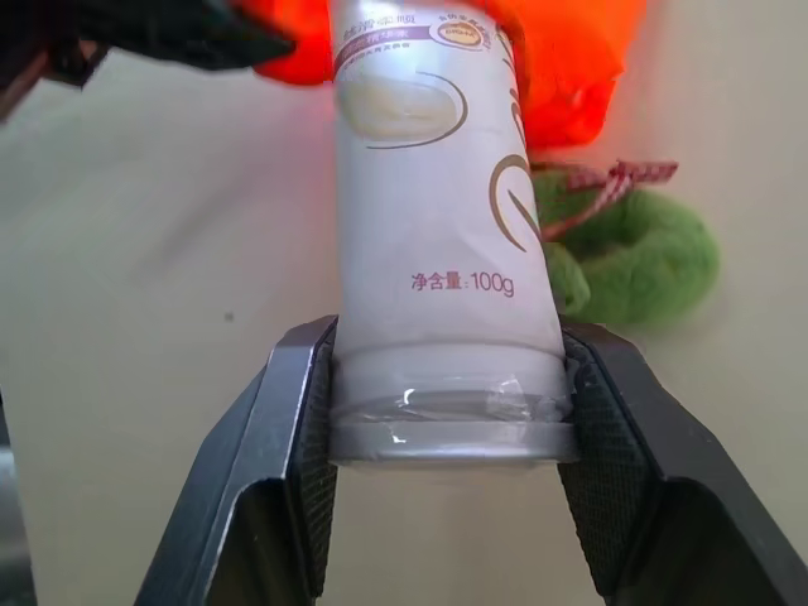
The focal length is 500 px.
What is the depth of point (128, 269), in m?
0.20
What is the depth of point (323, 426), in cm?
7.2
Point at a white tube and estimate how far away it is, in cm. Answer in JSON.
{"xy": [450, 350], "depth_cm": 7.1}
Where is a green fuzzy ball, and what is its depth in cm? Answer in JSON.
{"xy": [640, 261], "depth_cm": 13.8}
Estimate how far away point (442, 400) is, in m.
0.07
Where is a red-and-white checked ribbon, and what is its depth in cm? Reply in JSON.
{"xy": [626, 176], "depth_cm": 15.2}
